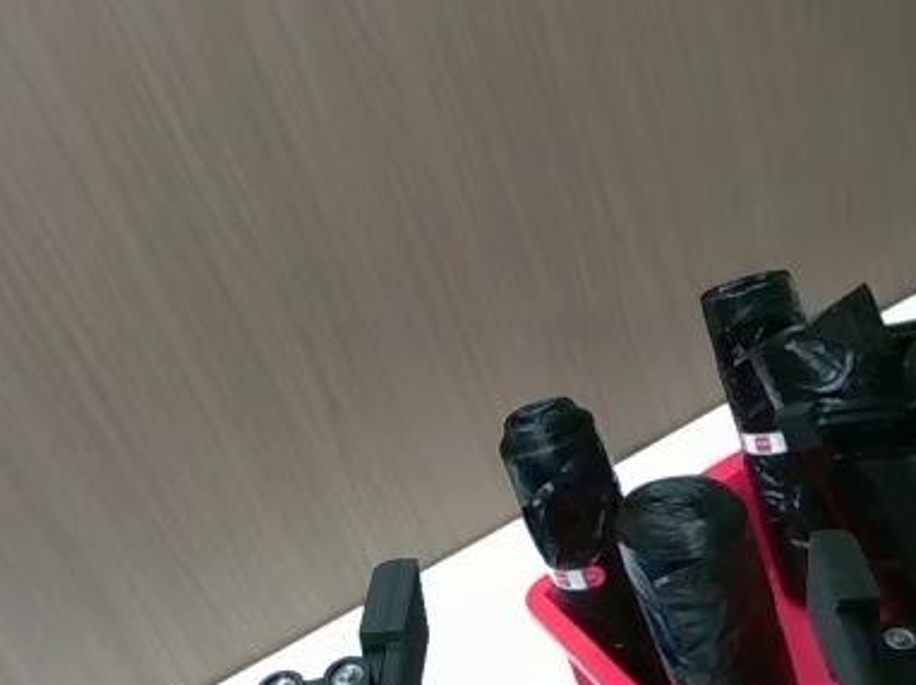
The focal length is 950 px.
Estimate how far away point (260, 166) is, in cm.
50.9
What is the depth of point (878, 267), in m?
0.730
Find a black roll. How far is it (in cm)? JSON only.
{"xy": [559, 470], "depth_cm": 37.8}
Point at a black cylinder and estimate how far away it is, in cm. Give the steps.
Location: (687, 542)
Edges: (662, 656), (776, 619)
Size in pixels = √((776 - 662)² + (656 - 619)²) = 120 px
Actual size ≈ 3.9 cm
Depth = focal length × actual size / size in pixels = 950 × 3.9 / 120 = 30.9 cm
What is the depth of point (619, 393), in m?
0.643
